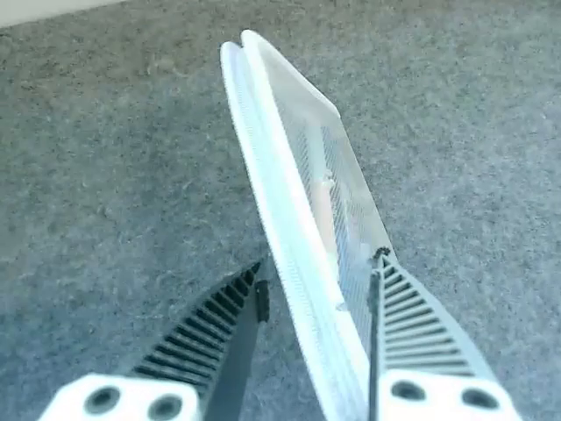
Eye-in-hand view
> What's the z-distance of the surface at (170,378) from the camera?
It's roughly 0.083 meters from the lens.
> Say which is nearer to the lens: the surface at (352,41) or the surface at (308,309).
The surface at (308,309) sits closer.
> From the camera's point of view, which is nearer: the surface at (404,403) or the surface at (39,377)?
The surface at (404,403), it seems.
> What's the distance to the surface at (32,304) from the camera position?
0.243 meters.
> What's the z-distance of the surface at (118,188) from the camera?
Its depth is about 0.284 meters.
